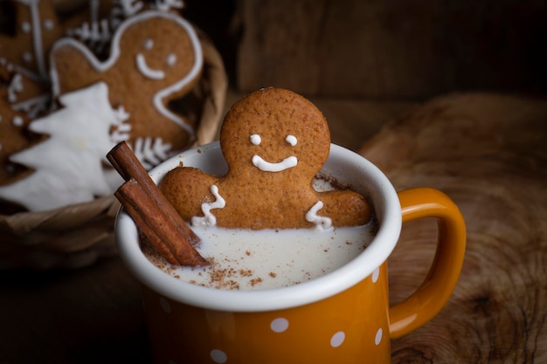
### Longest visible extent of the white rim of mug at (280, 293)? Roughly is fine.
about 0.08 m

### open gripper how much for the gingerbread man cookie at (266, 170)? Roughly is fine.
about 0.05 m

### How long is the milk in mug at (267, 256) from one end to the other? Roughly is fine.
about 0.07 m

